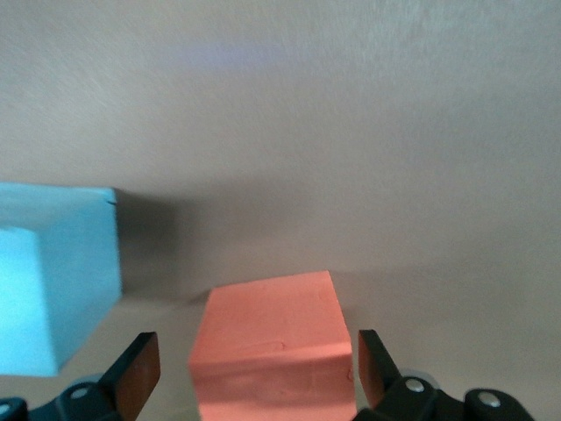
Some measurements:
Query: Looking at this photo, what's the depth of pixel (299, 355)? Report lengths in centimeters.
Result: Roughly 11.8 centimeters
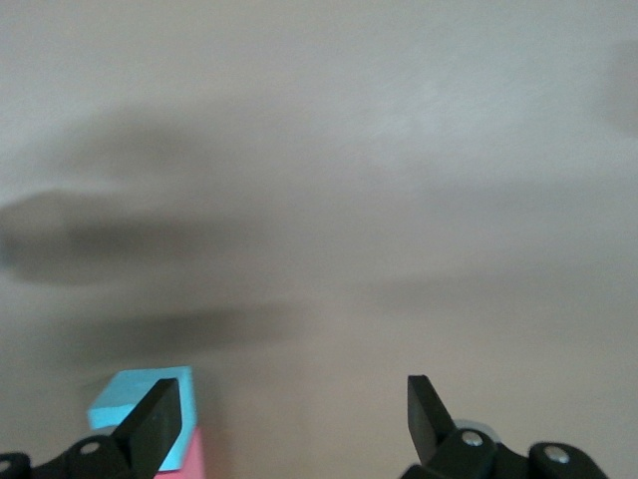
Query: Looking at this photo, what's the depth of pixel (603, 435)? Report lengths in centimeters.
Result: Roughly 39.5 centimeters
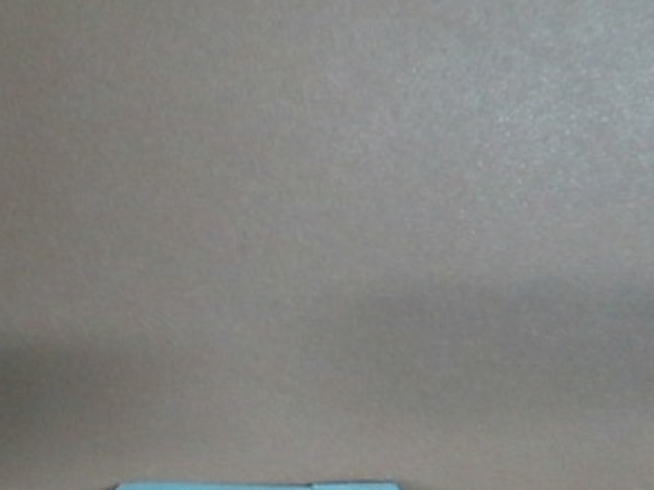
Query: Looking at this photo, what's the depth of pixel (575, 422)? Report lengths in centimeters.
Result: Roughly 19.6 centimeters
